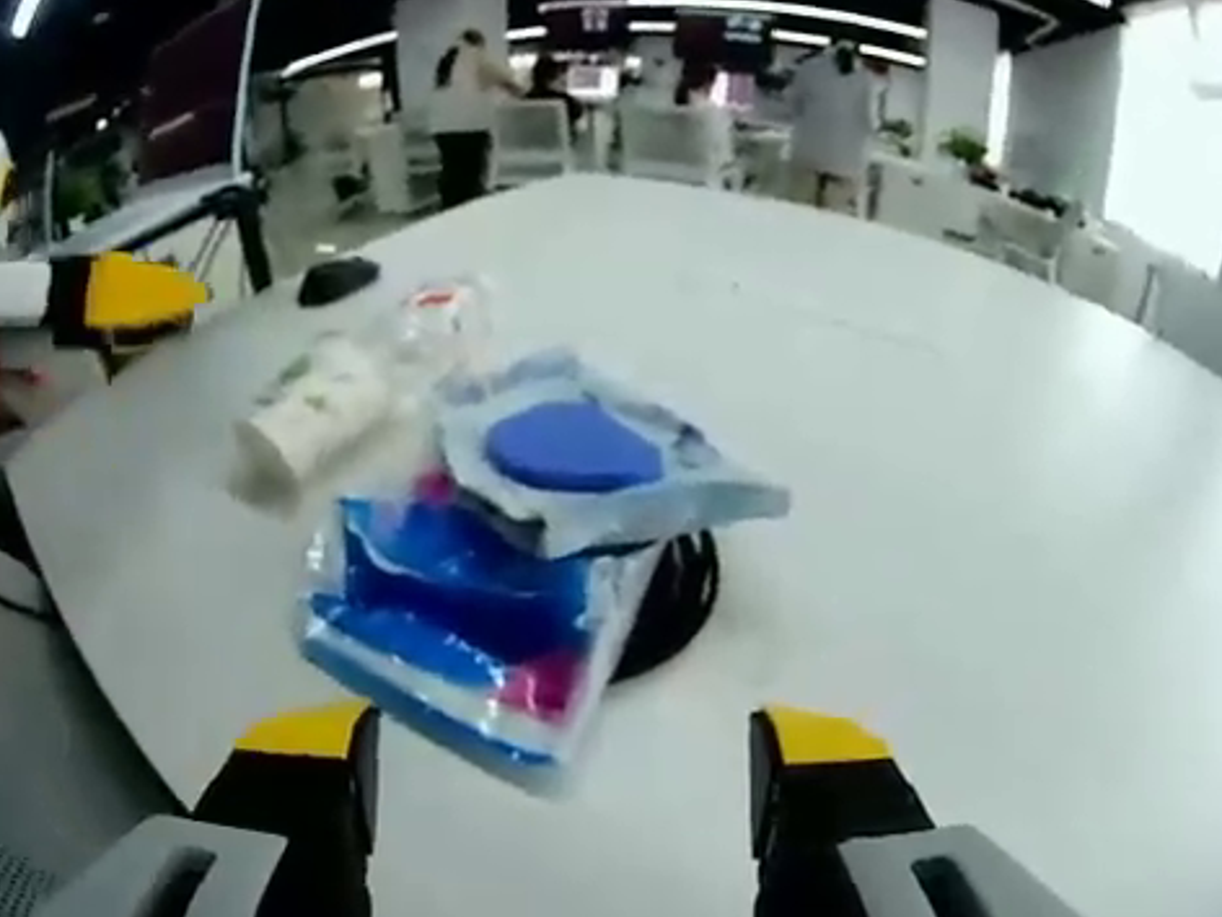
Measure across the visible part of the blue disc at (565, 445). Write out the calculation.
True size ≈ 8.0 cm
Edges: (485, 445), (651, 445)
Apparent size = 651 - 485 = 166 px
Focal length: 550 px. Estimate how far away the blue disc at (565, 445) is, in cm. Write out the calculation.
Distance = focal length · true size / apparent size = 550 · 8.0 / 166 = 26.5 cm
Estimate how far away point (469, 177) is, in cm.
296.2
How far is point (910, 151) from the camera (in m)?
3.95
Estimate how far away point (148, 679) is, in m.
0.19
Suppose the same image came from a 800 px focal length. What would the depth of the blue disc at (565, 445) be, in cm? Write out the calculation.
Distance = focal length · true size / apparent size = 800 · 8.0 / 166 = 38.6 cm
